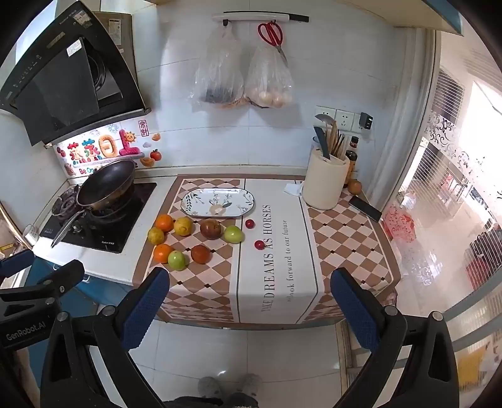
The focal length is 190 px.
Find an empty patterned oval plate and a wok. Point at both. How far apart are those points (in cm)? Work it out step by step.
Empty patterned oval plate: pixel (188, 202), depth ≈ 73.5 cm
Wok: pixel (105, 184), depth ≈ 72.8 cm
Difference in the image plane ≈ 45.6 cm
Depth difference = 73.5 - 72.8 = 0.7 cm
Distance = √(difference in the image plane² + depth difference²) = √(45.6² + 0.7²) = 45.6 cm
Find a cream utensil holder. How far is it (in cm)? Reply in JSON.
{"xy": [326, 182], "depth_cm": 64.6}
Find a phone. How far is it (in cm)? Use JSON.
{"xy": [365, 209], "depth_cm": 72.3}
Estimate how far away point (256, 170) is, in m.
0.88
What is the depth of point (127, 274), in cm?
51.5
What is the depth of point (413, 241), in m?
0.67
